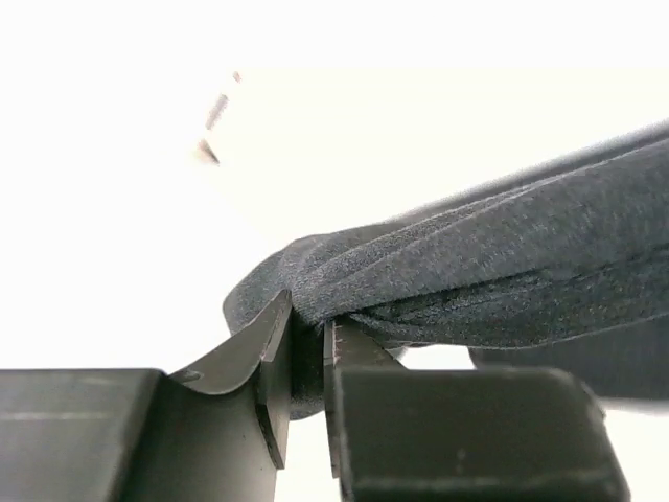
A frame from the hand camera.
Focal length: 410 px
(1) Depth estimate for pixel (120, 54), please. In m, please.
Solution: 0.431
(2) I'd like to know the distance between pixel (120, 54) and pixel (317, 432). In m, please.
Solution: 0.503
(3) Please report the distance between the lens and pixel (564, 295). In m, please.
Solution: 0.116
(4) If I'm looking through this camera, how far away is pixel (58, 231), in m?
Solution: 0.462
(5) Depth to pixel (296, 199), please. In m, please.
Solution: 0.503
